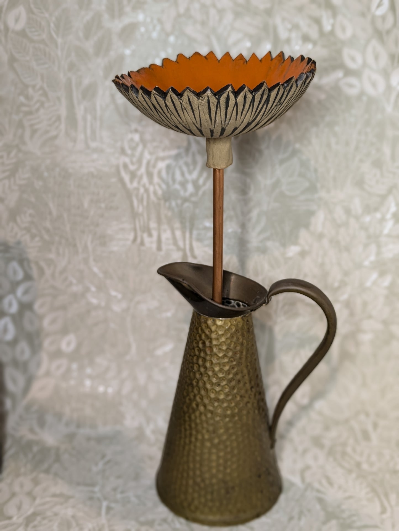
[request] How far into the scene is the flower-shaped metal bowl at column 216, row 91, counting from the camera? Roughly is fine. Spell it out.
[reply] seventy-two centimetres
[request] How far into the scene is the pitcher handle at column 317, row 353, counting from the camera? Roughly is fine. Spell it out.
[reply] eighty centimetres
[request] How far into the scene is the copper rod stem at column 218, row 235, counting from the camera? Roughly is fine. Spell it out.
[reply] seventy-eight centimetres
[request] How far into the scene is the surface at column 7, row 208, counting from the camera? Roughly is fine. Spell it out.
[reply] ninety-three centimetres
